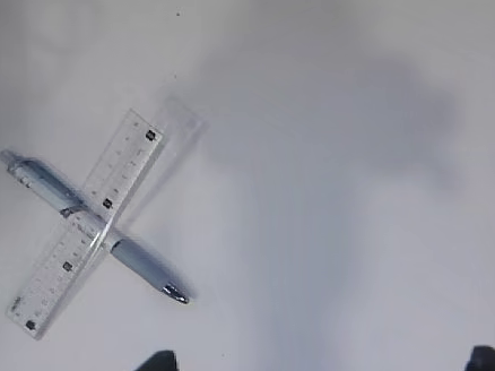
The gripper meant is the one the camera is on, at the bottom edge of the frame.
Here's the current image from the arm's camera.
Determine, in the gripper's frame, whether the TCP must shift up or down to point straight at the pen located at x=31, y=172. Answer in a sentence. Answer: To aim directly at the pen located at x=31, y=172, the end effector must shift, in its own frame, down.
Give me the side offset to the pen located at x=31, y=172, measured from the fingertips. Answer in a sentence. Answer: The left/right displacement of the pen located at x=31, y=172 relative to the tool tip is 171 millimetres left.
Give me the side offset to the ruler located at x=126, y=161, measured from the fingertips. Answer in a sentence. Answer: The left/right displacement of the ruler located at x=126, y=161 relative to the tool tip is 107 millimetres left.
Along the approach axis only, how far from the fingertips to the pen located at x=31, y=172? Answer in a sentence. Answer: Along where the gripper points, the separation between its tips and the pen located at x=31, y=172 is 236 millimetres.
